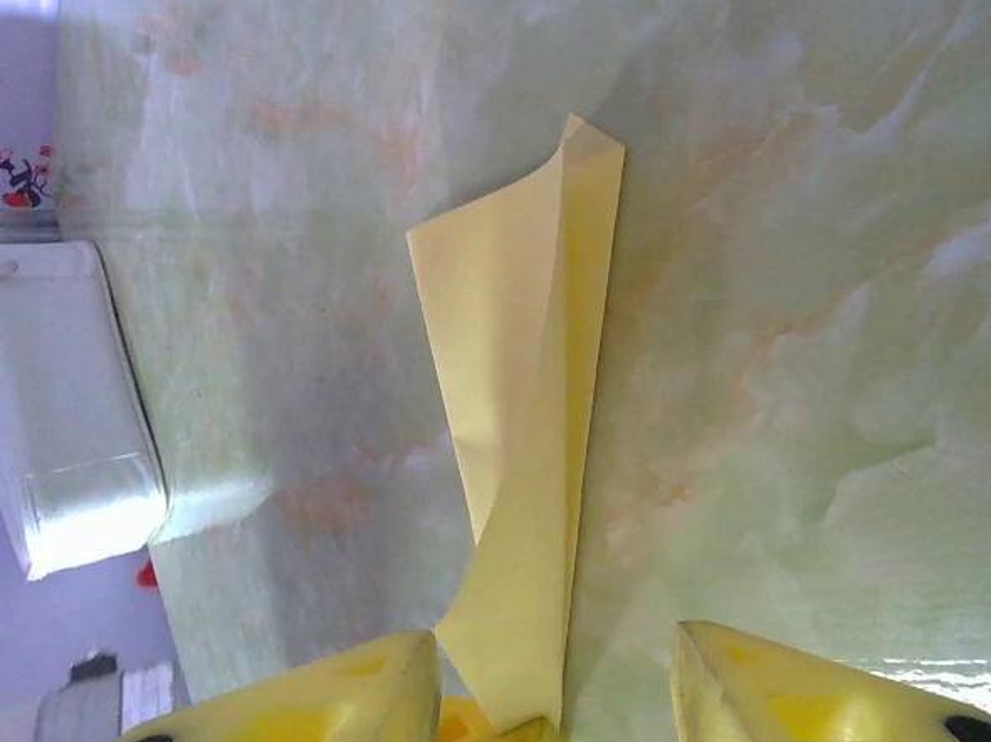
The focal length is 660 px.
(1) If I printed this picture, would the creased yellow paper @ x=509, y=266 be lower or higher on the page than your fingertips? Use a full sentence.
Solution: The creased yellow paper @ x=509, y=266 is higher in the picture.
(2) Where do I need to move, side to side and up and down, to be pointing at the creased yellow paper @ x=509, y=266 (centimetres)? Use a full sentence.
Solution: Aligning the claw with the creased yellow paper in the gripper frame takes 1 centimeter left and 3 centimeters up.
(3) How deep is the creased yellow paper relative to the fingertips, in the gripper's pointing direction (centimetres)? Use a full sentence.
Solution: Only counting the approach direction, the creased yellow paper is forward of the fingertip plane by 11 centimeters.
